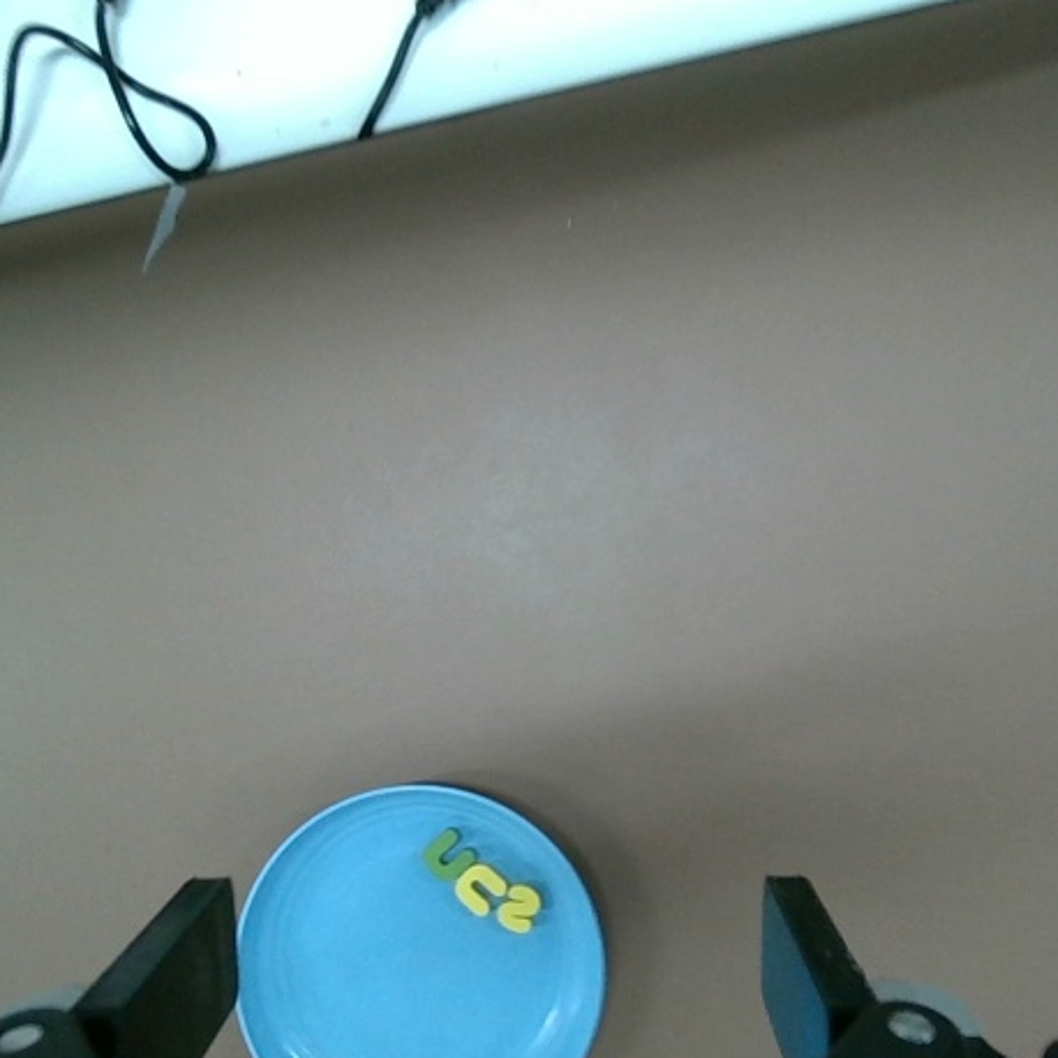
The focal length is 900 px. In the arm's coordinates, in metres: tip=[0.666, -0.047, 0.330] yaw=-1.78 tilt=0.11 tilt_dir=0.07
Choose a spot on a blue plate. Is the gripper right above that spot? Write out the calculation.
Blue plate: at (421, 941)
Where the gripper would land: (561, 677)
Offset right in the picture: about -0.080 m
Offset up in the picture: about -0.143 m
Picture right, in the arm's axes = (cos(yaw), sin(yaw)) = (cos(-1.78), sin(-1.78)) = (-0.208, -0.978)
Picture up, in the arm's axes = (-sin(yaw), cos(yaw)) = (0.978, -0.208)
Move = offset right * picture right + offset up * picture up = -0.080 * (-0.208, -0.978) + (-0.143) * (0.978, -0.208) = (-0.123, 0.108) m
New position = tip + move = (0.666, -0.047) + (-0.123, 0.108) = (0.543, 0.061) m
Distance to move = sqrt((-0.123)^2 + 0.108^2) = 0.164 m
Lined up (within 0.02 m)? 0.164 >= 0.02, so no
